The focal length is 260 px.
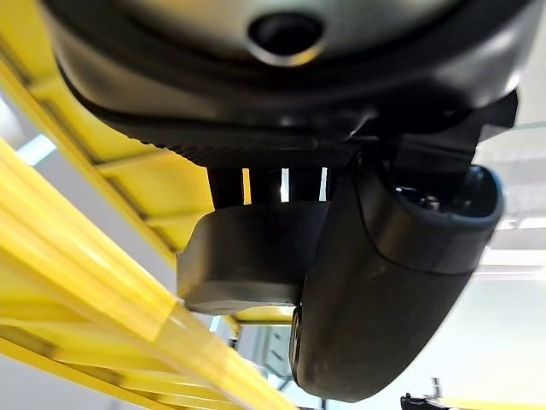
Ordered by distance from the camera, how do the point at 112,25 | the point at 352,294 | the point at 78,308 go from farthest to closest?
the point at 78,308
the point at 352,294
the point at 112,25

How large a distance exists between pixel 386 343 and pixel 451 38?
0.249 feet

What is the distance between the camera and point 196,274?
3.92 inches

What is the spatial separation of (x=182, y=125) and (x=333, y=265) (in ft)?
0.174

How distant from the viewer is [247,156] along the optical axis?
0.079m

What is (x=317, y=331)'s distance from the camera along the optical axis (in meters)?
0.083

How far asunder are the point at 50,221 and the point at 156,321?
0.065 metres

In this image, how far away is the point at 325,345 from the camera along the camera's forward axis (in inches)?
3.23

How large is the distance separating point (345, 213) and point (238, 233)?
0.146 ft

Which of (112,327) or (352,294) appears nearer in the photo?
(352,294)

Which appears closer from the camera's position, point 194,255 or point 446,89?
point 446,89

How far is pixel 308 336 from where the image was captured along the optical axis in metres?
0.087

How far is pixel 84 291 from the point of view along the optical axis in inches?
3.91

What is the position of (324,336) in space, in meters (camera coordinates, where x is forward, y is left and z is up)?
(0.081, -0.012, -0.038)

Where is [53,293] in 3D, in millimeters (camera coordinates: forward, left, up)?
(94, 85, -28)

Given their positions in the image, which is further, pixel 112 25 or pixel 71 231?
pixel 71 231

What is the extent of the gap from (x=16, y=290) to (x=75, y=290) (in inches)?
1.71

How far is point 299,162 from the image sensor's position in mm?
80

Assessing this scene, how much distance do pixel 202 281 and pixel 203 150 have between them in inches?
1.95

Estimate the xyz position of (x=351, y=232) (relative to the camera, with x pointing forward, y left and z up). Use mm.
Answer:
(67, -17, -4)

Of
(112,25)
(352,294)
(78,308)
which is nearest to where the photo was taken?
(112,25)

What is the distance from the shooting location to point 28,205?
0.083 m

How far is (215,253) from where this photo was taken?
0.096 metres
